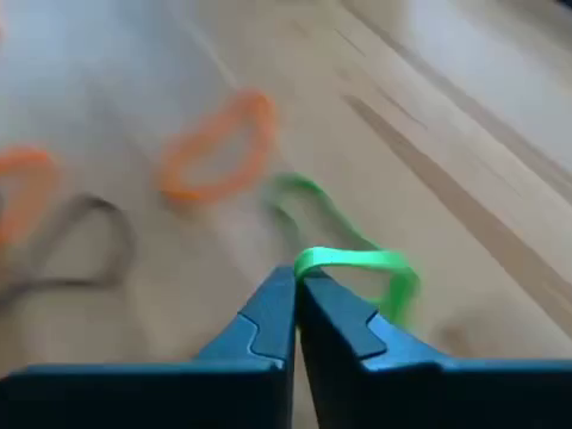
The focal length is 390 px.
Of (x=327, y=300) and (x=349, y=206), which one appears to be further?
(x=349, y=206)

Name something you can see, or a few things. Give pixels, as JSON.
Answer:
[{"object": "green rubber band", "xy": [352, 260]}]

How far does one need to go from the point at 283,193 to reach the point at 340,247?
0.036 meters

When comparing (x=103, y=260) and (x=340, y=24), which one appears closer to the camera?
(x=103, y=260)

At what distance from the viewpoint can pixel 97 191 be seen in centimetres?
18.4

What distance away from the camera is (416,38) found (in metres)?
0.222

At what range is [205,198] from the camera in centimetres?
17.9

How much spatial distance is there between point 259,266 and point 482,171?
0.360 feet

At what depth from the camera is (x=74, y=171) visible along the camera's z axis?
191 mm

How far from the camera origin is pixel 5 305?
0.159 m

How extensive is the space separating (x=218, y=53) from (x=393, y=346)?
208 mm

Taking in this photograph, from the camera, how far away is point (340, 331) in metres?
0.067

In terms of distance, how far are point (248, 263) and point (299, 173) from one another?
0.165 feet

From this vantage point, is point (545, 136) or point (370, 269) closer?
point (370, 269)

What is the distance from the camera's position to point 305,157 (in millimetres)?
187

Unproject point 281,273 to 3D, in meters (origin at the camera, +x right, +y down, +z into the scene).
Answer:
(-0.001, 0.015, 0.097)

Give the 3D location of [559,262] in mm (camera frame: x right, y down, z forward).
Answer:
(108, 19, 159)

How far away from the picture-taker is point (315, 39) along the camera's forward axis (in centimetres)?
22.6
